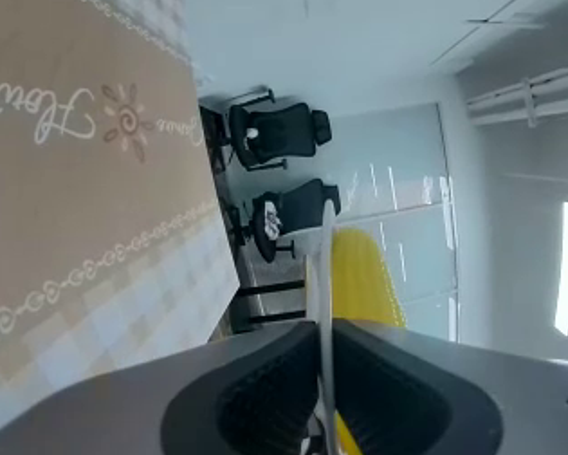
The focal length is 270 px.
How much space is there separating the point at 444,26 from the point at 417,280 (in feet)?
8.305

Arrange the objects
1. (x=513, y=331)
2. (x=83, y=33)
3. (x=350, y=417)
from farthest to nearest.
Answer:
(x=513, y=331) → (x=83, y=33) → (x=350, y=417)

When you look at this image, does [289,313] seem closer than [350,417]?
No

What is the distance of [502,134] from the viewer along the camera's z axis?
230.2 cm

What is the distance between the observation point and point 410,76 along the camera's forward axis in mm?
2203

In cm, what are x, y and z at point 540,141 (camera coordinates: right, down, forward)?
(256.8, -80.1, 195.7)

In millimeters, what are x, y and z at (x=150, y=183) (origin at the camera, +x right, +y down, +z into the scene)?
(-192, -60, 373)

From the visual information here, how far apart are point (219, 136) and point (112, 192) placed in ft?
7.293

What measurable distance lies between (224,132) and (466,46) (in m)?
2.157

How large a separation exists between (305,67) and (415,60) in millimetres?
914

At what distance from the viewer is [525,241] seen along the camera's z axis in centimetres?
249.4

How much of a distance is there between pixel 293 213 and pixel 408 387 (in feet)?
8.088

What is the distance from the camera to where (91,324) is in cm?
24.0

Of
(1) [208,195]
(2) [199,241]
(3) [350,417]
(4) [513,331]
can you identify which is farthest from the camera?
(4) [513,331]

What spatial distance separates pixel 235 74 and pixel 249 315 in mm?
2237

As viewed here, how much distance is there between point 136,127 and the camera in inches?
13.65

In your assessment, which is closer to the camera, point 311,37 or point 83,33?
point 83,33

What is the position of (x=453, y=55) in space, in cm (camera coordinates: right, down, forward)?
(134.3, -136.6, 165.8)

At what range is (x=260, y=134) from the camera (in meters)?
2.331

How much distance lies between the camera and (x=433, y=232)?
2684mm

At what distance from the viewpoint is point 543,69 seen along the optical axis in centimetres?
160.4

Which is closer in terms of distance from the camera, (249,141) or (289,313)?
(249,141)

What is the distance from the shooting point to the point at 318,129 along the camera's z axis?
240.6cm
